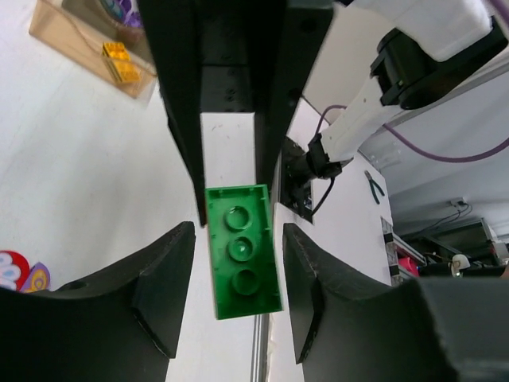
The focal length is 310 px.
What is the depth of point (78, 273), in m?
0.35
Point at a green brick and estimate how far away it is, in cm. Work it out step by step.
Location: (242, 260)
Edges: (236, 187), (249, 315)
Apparent size = √((249 − 236)² + (315 − 187)²) = 129 px
True size ≈ 6.4 cm
Distance from the camera = focal length × true size / apparent size = 310 × 6.4 / 129 = 15.4 cm
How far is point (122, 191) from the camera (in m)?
0.42
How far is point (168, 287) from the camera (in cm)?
10.5
